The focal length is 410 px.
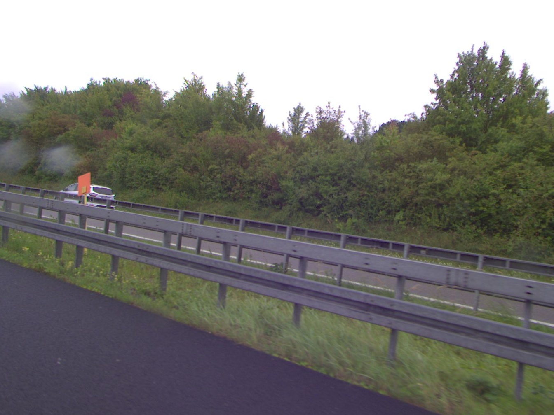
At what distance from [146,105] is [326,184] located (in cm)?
2465

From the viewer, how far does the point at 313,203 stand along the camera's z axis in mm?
24758

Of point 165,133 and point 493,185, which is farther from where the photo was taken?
point 165,133

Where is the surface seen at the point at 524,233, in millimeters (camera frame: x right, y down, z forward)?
(11698, 1187, 18419)

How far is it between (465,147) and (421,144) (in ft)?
8.59

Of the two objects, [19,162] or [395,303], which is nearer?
[395,303]

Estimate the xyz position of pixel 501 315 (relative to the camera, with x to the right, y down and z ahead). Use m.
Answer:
(3.76, 1.74, 6.54)

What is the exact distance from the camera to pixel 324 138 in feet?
99.5

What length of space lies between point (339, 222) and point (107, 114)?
3177cm

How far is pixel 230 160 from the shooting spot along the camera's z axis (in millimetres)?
29746

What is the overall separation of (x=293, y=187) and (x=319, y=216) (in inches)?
112

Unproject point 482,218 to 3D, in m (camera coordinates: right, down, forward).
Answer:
(10.33, 0.53, 19.70)

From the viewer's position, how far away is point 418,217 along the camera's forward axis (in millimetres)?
21402

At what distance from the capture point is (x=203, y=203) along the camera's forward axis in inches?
1160

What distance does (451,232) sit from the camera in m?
20.2

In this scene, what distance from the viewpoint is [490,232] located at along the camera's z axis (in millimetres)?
19550

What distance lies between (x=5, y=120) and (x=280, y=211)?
4299 cm

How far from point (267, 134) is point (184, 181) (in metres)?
9.32

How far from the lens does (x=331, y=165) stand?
82.6ft

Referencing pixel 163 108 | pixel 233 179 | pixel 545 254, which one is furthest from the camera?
pixel 163 108

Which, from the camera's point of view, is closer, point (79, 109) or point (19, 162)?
point (19, 162)

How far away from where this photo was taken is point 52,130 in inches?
1715

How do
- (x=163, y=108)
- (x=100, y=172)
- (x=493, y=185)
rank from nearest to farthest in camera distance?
(x=493, y=185) < (x=100, y=172) < (x=163, y=108)
